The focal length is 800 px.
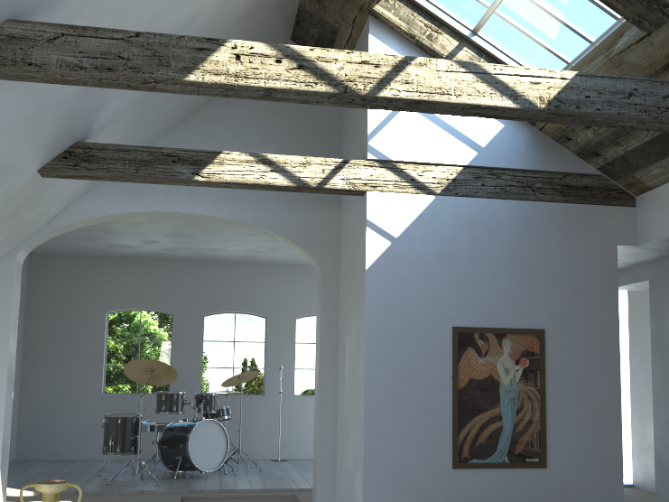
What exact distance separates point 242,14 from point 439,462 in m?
3.62

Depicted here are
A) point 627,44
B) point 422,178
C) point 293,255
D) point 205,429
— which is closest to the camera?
point 627,44

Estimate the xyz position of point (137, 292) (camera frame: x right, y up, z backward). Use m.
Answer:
(-2.91, -0.63, -11.98)

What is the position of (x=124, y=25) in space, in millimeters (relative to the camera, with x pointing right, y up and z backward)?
(-1227, 1315, -4795)

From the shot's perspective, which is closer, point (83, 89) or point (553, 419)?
point (83, 89)

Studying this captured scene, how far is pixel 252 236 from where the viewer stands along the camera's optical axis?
1004cm

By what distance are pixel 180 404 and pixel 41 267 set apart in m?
3.65

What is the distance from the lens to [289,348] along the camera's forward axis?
40.0ft

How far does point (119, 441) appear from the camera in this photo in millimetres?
9390

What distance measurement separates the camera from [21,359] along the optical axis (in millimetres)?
11551

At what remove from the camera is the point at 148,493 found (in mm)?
8365

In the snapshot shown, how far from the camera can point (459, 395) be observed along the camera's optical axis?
19.4ft

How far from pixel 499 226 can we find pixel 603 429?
176cm

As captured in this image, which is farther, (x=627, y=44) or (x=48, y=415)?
(x=48, y=415)

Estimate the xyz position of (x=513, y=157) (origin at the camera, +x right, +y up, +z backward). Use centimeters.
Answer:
(141, 73, -627)

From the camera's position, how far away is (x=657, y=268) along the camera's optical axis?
698 cm

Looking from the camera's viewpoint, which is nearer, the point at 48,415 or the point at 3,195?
the point at 3,195

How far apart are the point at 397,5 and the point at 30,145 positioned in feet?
9.44

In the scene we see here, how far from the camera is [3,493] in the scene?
262 inches

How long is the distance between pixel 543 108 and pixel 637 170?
2.18 metres

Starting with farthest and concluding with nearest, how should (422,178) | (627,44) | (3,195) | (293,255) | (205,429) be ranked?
1. (293,255)
2. (205,429)
3. (422,178)
4. (3,195)
5. (627,44)

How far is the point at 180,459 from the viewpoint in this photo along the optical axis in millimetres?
9388

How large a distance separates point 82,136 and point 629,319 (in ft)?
21.8
